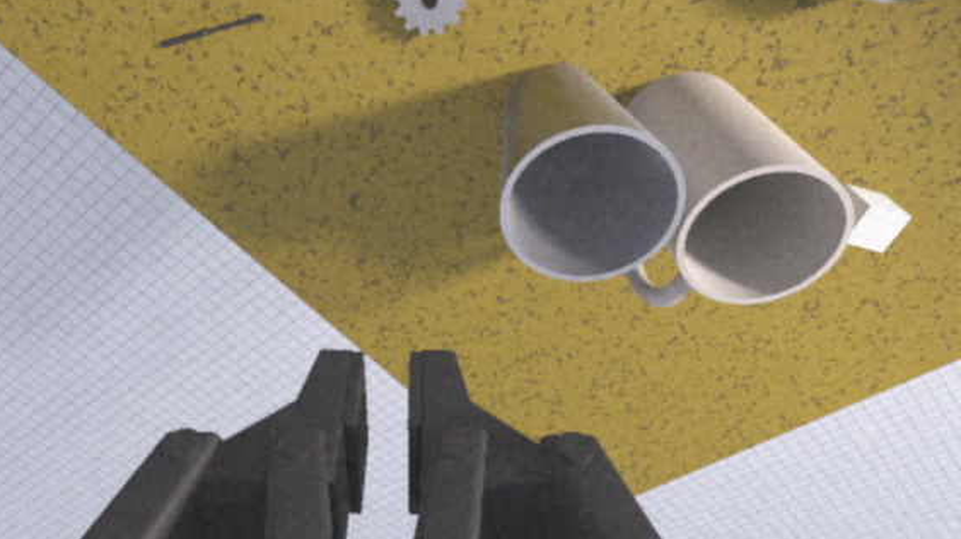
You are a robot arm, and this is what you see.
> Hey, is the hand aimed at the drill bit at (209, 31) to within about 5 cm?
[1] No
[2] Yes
1
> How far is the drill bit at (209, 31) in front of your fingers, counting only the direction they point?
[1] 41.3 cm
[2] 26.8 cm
2
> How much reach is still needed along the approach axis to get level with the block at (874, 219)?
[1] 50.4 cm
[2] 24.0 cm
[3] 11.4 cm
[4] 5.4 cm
2
